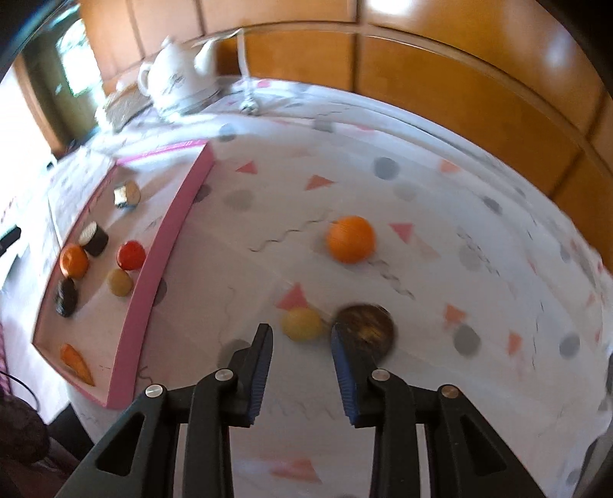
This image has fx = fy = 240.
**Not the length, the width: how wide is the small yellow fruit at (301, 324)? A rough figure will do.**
It measures about 1 in.

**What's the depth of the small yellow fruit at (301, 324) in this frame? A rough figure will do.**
About 6 in from the camera.

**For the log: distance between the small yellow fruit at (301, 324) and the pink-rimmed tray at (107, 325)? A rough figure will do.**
Straight line: 7 in.

